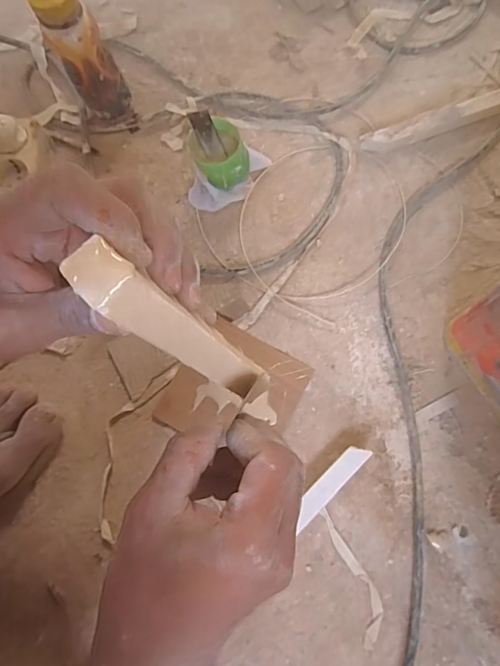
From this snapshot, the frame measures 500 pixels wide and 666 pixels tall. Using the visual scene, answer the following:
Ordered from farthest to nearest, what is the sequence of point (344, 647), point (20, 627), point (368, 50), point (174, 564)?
point (368, 50) → point (20, 627) → point (344, 647) → point (174, 564)

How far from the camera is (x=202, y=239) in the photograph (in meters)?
0.502

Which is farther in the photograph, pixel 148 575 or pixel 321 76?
pixel 321 76

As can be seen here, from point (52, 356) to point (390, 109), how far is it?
18.38 inches

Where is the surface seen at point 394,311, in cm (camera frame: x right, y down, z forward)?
(15.4, -2.4, 44.9)

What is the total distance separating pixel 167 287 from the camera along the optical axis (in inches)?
8.00

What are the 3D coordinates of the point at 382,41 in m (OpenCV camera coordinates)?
(0.169, -0.367, 0.521)

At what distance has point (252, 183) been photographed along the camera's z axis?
0.498 m

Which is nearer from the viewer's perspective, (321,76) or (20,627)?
(20,627)

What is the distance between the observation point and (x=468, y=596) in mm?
381

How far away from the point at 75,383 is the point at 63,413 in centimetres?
3.0

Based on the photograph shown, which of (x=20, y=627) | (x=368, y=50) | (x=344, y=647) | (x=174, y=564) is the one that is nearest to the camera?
(x=174, y=564)

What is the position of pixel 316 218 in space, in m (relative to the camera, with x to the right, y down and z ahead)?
(0.076, -0.128, 0.478)

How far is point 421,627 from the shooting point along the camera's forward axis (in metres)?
0.385

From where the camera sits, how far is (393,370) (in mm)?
433

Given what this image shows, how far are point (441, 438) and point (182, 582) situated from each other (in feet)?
1.006

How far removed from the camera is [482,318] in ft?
1.135

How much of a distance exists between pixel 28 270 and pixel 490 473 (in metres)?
0.408

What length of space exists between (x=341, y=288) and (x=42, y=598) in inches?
15.19

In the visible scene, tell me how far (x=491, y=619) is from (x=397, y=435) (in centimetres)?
17.0

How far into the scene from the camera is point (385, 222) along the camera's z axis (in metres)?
0.472

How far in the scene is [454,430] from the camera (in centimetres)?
41.5
